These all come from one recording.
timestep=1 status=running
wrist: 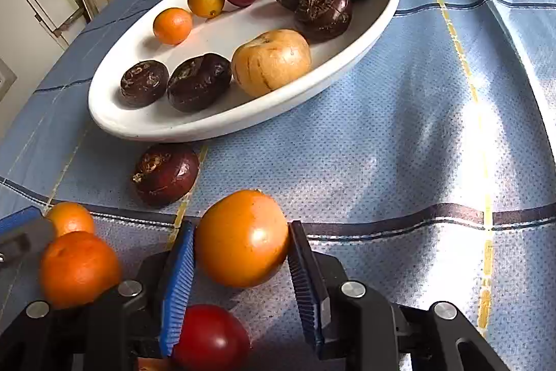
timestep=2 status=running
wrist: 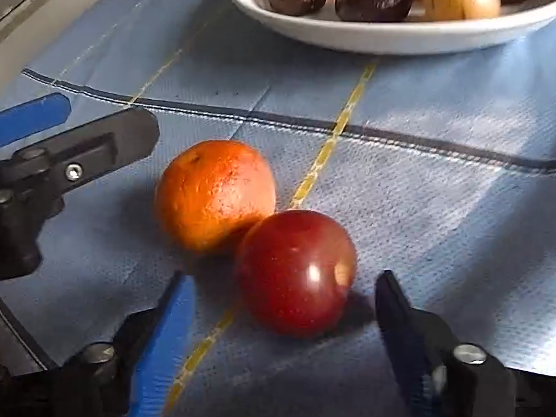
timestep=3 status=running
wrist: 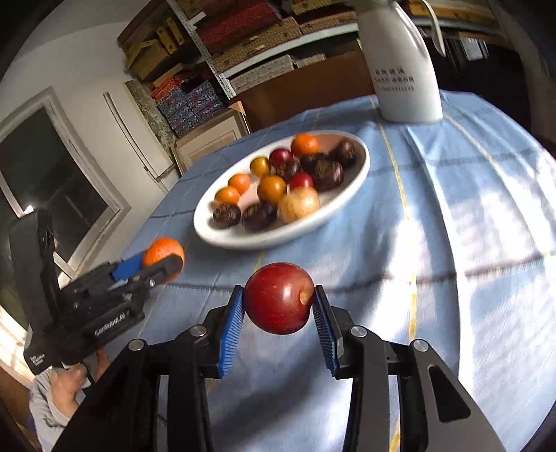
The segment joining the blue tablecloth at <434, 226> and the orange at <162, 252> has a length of 9.9 inches.
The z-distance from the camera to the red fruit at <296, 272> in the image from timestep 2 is 4.3 inches.
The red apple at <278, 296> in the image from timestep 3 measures 1.5 inches across.
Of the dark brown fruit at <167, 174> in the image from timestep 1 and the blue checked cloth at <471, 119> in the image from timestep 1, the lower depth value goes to the blue checked cloth.
